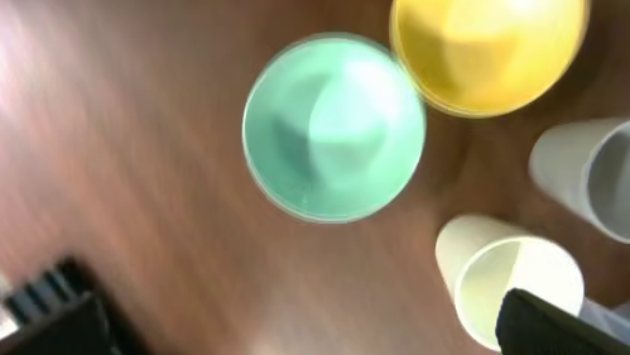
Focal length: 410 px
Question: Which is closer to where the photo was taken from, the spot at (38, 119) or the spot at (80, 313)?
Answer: Looks like the spot at (80, 313).

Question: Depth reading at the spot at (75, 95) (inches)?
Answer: Around 12.3in.

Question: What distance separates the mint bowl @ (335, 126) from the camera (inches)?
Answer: The mint bowl @ (335, 126) sits about 12.5in away.

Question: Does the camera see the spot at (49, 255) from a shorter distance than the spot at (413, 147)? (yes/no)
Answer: no

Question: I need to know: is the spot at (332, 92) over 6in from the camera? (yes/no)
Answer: yes

